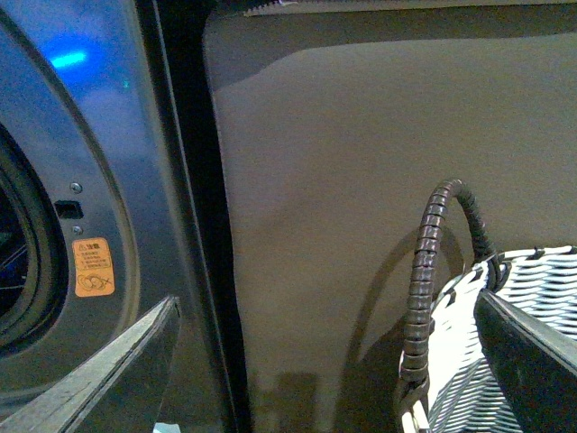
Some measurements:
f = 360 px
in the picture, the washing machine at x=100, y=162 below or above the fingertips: above
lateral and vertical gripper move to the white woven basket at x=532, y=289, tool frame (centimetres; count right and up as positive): (20.7, -14.0)
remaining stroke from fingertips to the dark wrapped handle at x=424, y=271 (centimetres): 6.5
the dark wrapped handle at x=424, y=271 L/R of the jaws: right
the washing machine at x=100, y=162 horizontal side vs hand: left
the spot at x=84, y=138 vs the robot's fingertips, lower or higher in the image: higher
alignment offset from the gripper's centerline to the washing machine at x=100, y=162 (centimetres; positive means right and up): (-14.6, -2.4)
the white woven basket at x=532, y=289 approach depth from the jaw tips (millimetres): 167
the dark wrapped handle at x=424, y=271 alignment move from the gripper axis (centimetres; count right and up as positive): (5.8, -4.0)
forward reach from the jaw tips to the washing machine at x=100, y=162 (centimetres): 17.1
